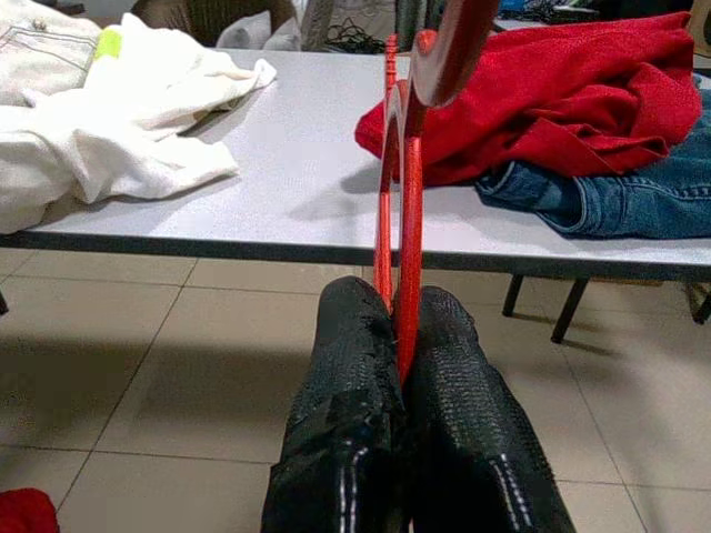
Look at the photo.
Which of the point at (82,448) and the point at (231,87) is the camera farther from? The point at (82,448).
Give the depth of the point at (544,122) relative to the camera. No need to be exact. 13 inches.
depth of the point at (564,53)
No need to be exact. 14 inches.
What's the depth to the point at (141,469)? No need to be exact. 35 inches.
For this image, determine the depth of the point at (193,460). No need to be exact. 36 inches.
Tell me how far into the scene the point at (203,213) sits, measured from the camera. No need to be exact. 13 inches.
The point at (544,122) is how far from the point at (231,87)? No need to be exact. 16 inches.
